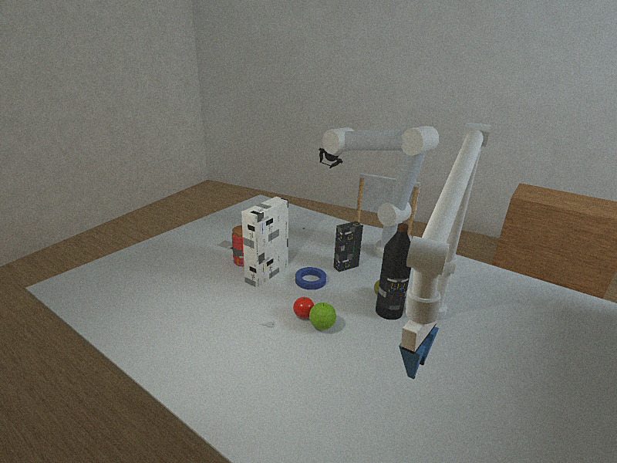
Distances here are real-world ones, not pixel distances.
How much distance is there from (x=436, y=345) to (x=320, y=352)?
1.124 feet

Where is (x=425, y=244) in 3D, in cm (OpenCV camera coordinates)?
(18.6, 2.0, 57.7)

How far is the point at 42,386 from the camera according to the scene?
1.885m

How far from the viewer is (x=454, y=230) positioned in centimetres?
102.4

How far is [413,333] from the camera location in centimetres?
59.5

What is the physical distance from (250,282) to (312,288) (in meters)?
0.223

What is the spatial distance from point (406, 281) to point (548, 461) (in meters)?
0.515

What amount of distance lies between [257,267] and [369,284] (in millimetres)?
410

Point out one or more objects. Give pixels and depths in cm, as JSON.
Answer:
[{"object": "box", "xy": [348, 245], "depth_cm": 135.7}, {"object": "bottle", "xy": [394, 275], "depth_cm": 107.9}]

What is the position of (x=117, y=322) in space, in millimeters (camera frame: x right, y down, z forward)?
(-575, 275, 1093)

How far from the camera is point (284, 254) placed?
1372 mm

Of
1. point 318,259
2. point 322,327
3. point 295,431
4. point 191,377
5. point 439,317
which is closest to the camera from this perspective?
point 295,431

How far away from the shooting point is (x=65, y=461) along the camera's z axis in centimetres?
155.2

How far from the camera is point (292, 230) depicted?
1.703 metres

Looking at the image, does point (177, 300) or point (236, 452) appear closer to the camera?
point (236, 452)

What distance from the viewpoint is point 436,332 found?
0.662 meters

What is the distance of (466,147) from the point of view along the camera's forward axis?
2.684 feet

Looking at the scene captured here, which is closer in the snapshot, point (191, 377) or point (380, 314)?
point (191, 377)
